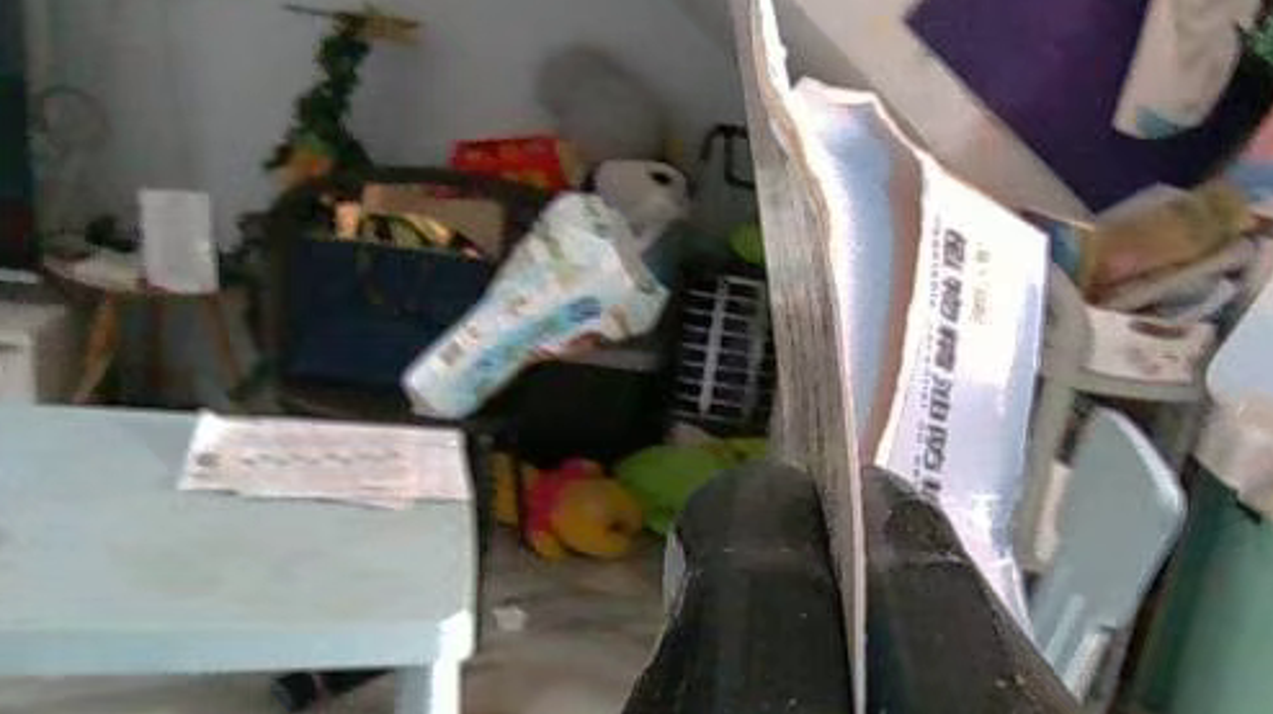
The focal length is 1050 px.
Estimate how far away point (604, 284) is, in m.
1.55
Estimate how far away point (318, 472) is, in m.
1.17
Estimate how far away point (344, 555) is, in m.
1.03
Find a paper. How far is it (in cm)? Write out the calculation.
Position in the image: (292, 460)
Opposite edges: (188, 453), (463, 472)
Size in pixels = √((463 - 188)² + (472 - 453)²) = 276 px
Real size ≈ 29.9 cm
Distance from the camera = focal length × real size / size in pixels = 1050 × 29.9 / 276 = 113.8 cm
